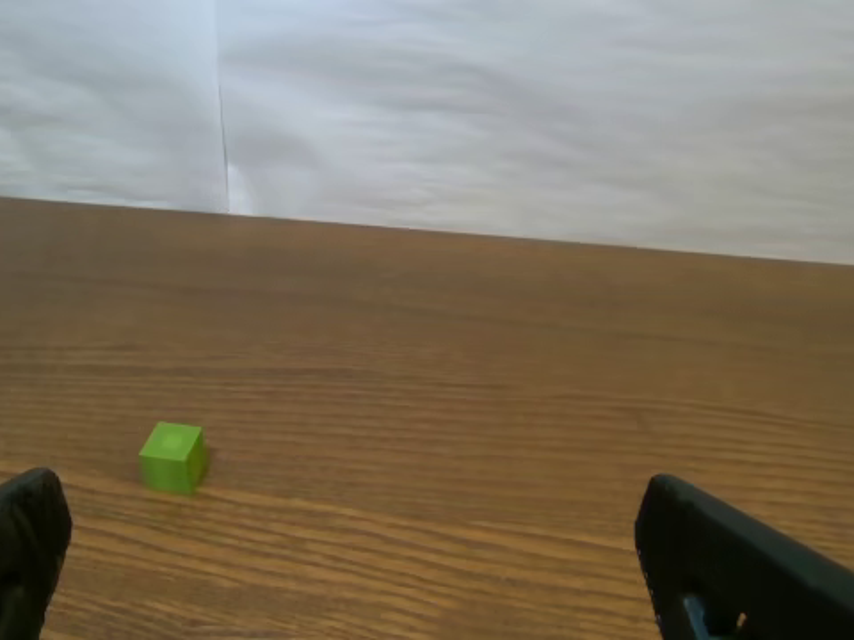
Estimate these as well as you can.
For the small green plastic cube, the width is 34 mm.
